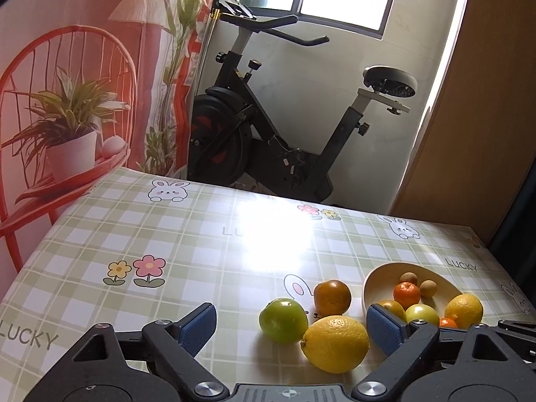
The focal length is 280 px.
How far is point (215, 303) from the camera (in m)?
0.289
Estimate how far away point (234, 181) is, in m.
1.277
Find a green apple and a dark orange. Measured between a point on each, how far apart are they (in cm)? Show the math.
Green apple: at (283, 320), depth ≈ 24.9 cm
Dark orange: at (332, 297), depth ≈ 29.2 cm
Offset in the image plane ≈ 5.3 cm
Depth offset = 29.2 - 24.9 = 4.3 cm
Distance = √(offset in the image plane² + depth offset²) = √(5.3² + 4.3²) = 6.8 cm
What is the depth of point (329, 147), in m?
1.018
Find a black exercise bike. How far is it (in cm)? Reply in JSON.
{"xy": [281, 140], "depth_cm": 92.4}
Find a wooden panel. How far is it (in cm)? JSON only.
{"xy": [481, 122], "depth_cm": 51.3}
